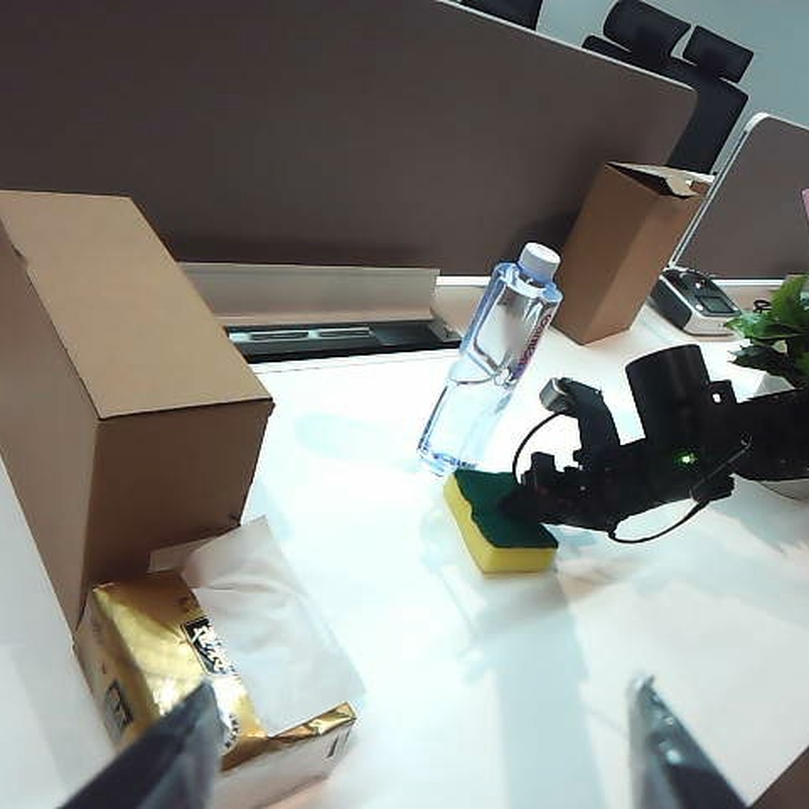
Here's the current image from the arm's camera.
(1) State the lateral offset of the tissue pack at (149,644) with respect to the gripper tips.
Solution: Approximately 17.8 centimeters to the left.
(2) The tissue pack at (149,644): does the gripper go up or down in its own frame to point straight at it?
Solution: It's down in the gripper's frame.
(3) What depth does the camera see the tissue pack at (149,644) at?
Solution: Roughly 40.8 centimeters from the viewpoint.
